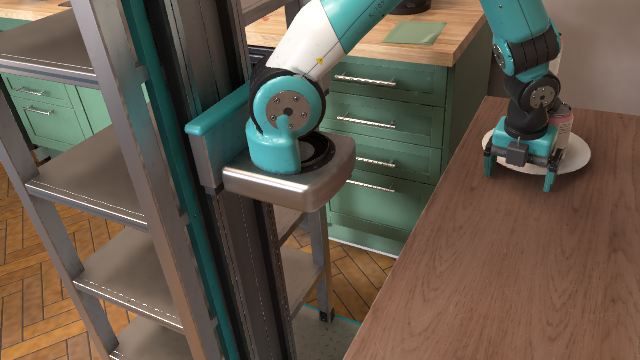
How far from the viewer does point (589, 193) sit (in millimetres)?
885

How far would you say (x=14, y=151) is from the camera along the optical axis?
92.3 centimetres

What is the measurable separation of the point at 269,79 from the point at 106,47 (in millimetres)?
211

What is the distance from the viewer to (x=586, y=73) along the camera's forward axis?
5.920ft

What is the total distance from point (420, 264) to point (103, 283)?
0.704 m

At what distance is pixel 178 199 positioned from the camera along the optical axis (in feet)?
2.742

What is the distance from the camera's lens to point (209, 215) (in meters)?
0.864

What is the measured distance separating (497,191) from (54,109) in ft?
7.497

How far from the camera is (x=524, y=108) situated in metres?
0.782

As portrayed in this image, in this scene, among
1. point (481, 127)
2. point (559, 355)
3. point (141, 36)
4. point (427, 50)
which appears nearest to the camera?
point (559, 355)

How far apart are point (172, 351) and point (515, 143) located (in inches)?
36.86

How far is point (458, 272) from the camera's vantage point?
75.2cm

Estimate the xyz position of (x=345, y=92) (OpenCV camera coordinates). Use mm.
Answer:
(83, -284, 1626)

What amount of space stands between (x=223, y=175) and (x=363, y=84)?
2.939ft

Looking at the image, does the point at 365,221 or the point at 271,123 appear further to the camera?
the point at 365,221

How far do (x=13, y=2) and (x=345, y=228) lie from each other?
1.790 metres

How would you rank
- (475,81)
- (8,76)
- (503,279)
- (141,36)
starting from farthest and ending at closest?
(8,76) → (475,81) → (503,279) → (141,36)

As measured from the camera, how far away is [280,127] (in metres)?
0.716

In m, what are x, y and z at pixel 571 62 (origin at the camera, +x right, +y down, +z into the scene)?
(0.908, -0.424, 1.808)

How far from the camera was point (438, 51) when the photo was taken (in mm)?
1367

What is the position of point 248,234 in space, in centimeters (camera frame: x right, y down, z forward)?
(-14.6, 11.2, 102.6)

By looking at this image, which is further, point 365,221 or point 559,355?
point 365,221

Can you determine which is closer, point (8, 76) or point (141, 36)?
point (141, 36)
